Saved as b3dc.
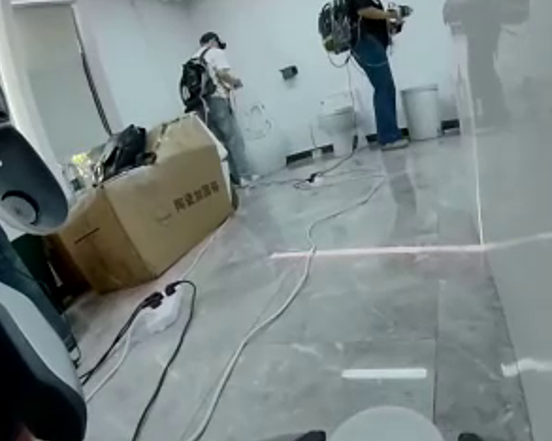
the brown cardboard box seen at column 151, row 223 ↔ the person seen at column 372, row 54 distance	2.3 meters
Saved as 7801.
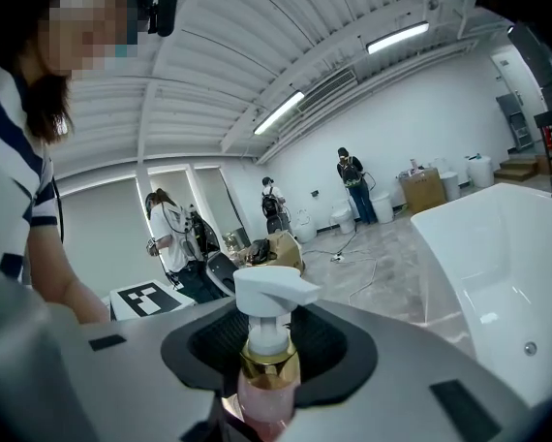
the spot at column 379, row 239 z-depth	1.9 meters
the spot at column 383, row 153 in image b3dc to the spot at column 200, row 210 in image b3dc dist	1.4 meters
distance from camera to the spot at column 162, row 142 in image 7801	2.0 meters
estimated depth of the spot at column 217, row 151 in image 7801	2.9 meters
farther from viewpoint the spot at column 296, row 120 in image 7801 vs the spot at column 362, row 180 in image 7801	the spot at column 296, row 120 in image 7801
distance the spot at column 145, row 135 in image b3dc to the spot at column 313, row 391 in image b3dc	1.6 meters
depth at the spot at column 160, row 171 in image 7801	2.2 meters
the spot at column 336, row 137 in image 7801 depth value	3.0 meters
